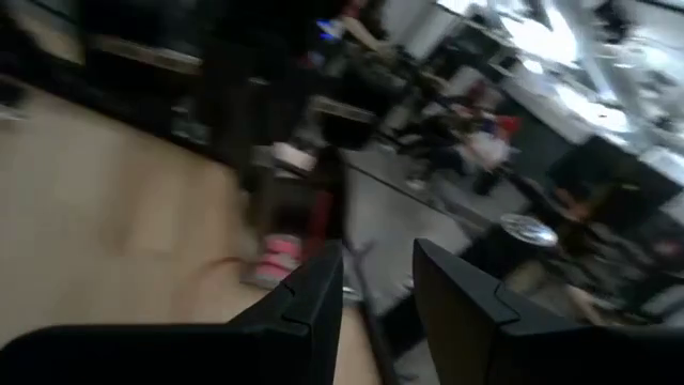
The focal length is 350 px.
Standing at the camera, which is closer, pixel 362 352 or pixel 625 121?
pixel 362 352

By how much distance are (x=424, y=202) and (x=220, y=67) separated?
3.729 m

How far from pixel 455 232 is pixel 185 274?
367.4 centimetres

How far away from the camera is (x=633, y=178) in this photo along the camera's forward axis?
79.80 inches

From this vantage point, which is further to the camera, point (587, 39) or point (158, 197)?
point (587, 39)

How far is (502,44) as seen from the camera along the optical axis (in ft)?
14.607

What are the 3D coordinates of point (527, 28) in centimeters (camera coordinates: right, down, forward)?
(238.3, -217.0, 448.7)

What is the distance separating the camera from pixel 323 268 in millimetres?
80

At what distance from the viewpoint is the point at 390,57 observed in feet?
13.613

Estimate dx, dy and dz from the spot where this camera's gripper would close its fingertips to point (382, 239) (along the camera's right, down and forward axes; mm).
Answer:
(268, 316, 2502)

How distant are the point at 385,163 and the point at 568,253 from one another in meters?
2.068

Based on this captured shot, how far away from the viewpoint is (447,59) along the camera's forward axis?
4221 millimetres

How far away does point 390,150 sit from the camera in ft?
14.056

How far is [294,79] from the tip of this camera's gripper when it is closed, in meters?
0.137

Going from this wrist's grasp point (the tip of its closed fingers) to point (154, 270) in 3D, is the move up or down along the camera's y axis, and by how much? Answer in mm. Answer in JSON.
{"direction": "down", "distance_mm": 66}

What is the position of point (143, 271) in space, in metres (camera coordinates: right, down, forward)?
(-0.220, 0.084, 0.377)

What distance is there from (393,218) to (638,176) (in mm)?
1667

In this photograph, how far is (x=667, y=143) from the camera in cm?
399.3

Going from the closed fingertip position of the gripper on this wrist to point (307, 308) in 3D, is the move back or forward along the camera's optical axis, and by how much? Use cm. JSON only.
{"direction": "back", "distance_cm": 4.7}

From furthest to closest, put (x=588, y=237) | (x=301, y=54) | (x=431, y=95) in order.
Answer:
(x=431, y=95)
(x=588, y=237)
(x=301, y=54)

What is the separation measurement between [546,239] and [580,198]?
67.00 inches

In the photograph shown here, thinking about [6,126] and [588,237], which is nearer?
[6,126]

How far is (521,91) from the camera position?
14.537ft

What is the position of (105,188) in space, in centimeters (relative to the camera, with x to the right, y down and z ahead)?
(-29.2, -0.7, 41.9)

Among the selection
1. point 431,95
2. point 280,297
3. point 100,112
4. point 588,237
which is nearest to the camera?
point 280,297

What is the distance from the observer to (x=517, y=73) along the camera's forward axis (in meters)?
4.500

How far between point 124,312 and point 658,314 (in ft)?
10.067
